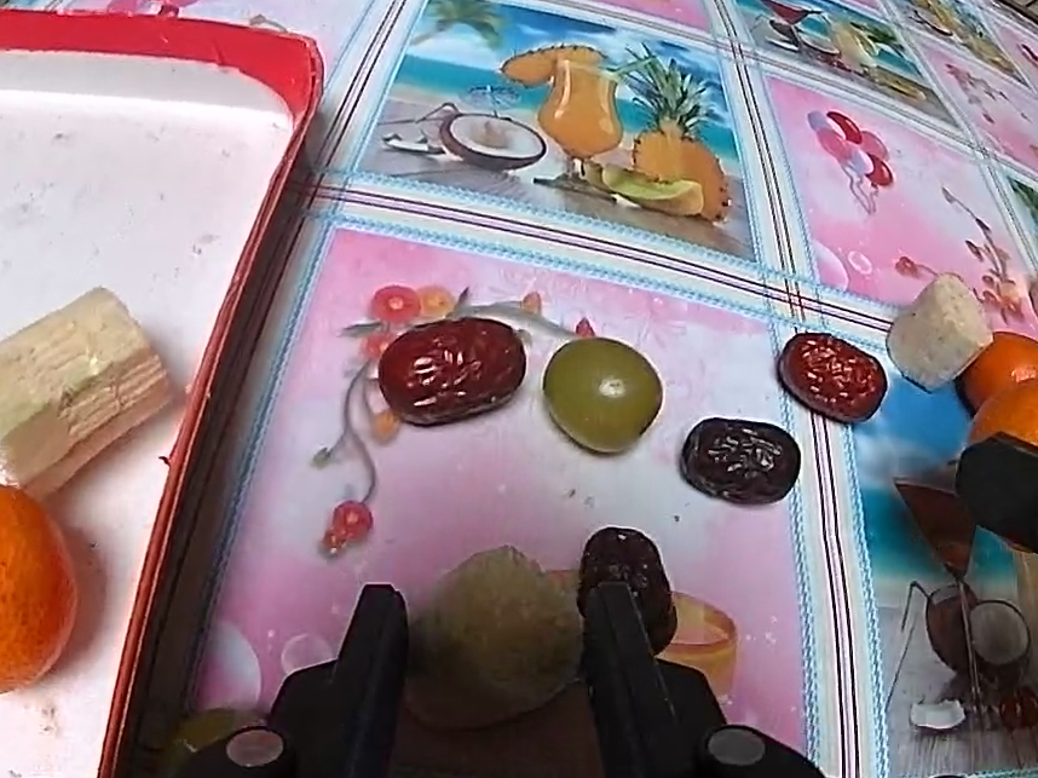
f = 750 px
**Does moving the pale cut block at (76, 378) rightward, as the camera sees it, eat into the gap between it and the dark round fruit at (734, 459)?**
Yes.

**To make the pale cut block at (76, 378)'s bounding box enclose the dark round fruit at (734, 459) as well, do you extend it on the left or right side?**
Right.

